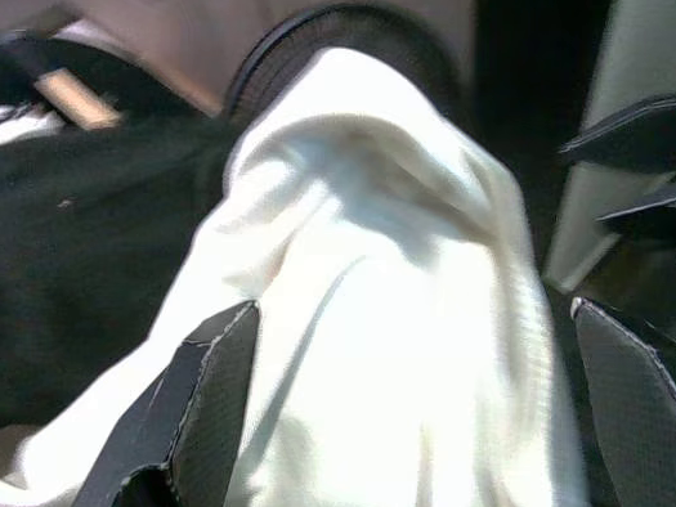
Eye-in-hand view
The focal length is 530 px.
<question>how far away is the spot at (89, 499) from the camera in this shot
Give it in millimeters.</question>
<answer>65 mm.</answer>
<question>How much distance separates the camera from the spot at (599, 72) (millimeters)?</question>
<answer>478 mm.</answer>
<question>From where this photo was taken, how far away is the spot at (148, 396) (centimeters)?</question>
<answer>7.9 cm.</answer>
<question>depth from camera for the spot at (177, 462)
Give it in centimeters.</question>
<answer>7.1 cm.</answer>
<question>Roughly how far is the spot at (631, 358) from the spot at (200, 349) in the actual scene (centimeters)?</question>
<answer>7.2 cm.</answer>
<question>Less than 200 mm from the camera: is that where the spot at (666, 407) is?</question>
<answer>Yes.</answer>
